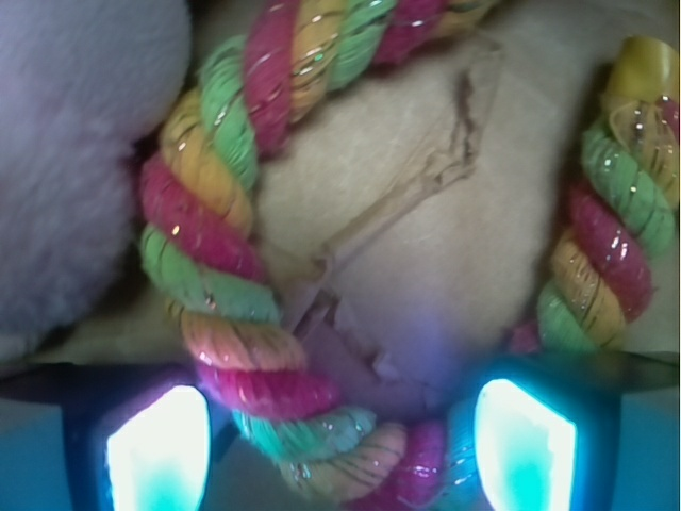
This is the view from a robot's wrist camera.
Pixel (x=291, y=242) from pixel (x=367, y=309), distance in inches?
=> Approx. 0.7 inches
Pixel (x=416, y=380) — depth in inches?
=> Approx. 2.4 inches
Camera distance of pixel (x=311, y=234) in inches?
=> Approx. 2.4 inches
